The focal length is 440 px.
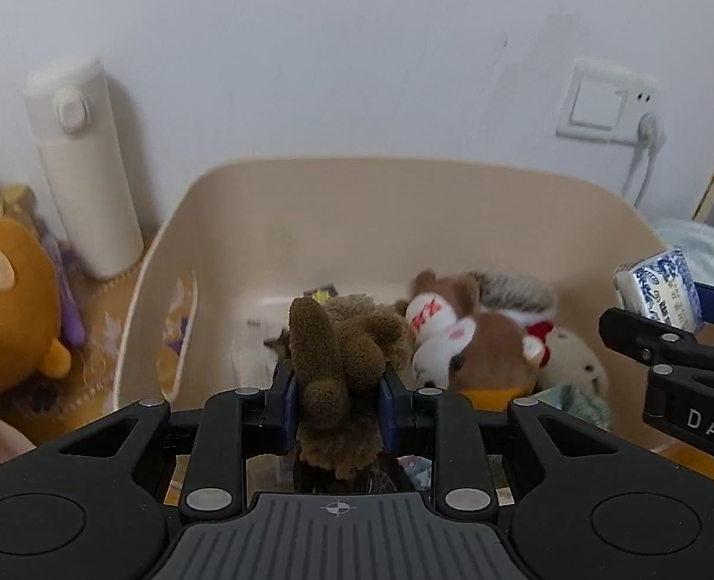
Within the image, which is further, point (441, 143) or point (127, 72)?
point (441, 143)

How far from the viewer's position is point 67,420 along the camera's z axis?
0.24 metres

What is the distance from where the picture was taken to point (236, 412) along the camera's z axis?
9.1 centimetres

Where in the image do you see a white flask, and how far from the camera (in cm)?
[84, 165], 26.1 cm

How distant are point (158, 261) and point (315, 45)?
0.22 m

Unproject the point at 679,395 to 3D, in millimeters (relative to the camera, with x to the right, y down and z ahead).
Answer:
(99, 34, 106)

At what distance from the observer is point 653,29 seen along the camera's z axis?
0.34m

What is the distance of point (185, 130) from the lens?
0.33 m

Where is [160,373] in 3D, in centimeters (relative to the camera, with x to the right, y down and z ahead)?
(-10.3, 4.5, 21.3)

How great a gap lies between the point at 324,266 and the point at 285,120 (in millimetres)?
134

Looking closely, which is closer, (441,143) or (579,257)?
(579,257)

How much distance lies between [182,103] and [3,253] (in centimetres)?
18.5

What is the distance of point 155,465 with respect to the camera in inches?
3.03

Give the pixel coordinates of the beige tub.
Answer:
(458, 188)

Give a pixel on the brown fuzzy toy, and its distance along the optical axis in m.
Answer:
(334, 353), 0.131 m

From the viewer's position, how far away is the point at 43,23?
22.5 centimetres

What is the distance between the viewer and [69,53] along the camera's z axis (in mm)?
251

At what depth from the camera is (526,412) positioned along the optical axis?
0.09m

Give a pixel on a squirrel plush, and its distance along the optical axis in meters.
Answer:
(470, 335), 0.240 meters

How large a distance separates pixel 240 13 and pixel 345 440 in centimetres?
30.1

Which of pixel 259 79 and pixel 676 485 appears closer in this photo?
pixel 676 485
